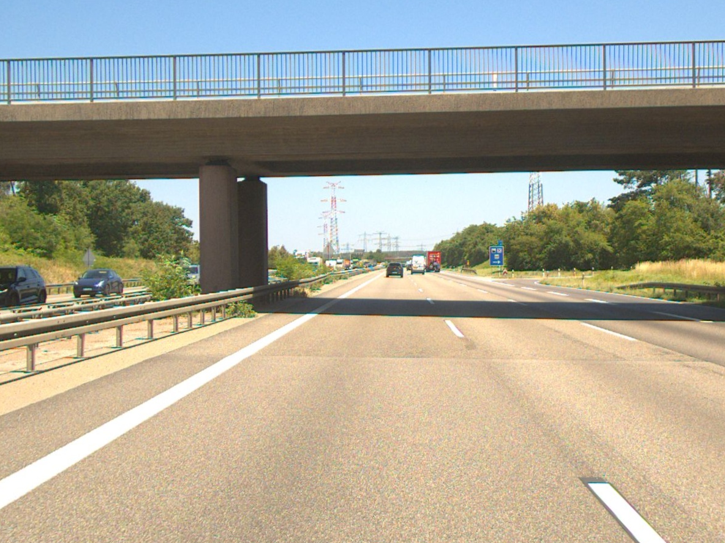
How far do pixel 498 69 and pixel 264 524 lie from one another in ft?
77.1

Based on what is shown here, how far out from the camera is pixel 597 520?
5930 mm

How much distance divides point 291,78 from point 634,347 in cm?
1410

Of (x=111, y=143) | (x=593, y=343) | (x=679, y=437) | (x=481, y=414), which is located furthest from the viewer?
(x=111, y=143)

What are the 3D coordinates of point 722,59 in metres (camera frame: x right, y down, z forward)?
(10.13, -5.71, 27.05)

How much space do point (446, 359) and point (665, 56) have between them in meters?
14.9

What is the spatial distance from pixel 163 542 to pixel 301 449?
8.98 ft

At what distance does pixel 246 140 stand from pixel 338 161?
324 cm

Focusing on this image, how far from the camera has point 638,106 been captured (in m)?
27.3

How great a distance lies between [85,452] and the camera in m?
8.15

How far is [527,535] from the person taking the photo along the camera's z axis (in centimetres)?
562

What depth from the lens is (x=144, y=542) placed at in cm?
556

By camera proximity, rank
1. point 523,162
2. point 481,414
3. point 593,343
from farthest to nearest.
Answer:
point 523,162 > point 593,343 > point 481,414

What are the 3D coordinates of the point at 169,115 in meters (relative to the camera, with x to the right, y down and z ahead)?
(-5.61, -4.35, 29.30)

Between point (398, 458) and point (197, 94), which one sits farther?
point (197, 94)

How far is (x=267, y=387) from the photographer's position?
488 inches

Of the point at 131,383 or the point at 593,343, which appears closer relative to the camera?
the point at 131,383

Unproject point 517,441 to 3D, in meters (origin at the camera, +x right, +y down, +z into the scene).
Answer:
(1.36, 1.42, 8.59)

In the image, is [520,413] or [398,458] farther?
[520,413]

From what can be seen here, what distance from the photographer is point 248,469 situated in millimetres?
7420

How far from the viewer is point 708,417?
399 inches

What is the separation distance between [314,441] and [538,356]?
362 inches

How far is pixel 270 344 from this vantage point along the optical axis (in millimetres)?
19013
